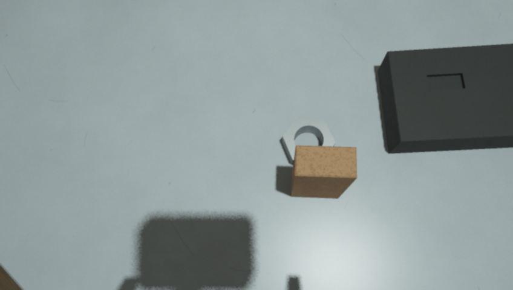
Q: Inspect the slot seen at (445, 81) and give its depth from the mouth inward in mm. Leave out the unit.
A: 3
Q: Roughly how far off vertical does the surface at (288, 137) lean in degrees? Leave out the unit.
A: 90
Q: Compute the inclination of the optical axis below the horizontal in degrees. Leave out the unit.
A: 74
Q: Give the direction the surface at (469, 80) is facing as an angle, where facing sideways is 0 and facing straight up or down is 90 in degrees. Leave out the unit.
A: 90
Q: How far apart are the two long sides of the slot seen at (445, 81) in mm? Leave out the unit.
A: 11
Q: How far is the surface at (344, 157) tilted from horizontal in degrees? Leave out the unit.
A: 0
